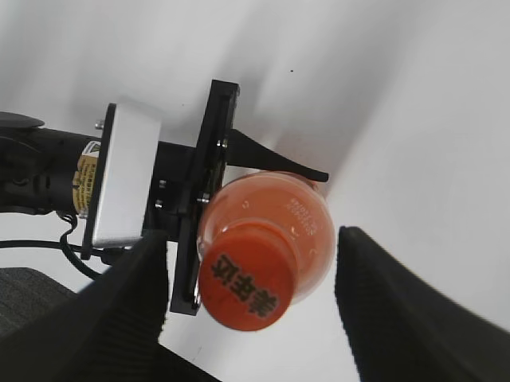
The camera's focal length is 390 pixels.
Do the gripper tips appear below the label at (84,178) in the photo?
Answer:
yes
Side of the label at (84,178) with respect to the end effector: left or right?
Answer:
left
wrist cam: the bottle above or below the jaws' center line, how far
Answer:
up by 0.8cm
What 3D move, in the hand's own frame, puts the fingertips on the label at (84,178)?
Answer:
left by 10.5cm; down by 3.1cm; forward by 12.9cm
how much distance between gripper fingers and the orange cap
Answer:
0.8cm
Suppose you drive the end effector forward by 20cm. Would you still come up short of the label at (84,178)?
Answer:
no
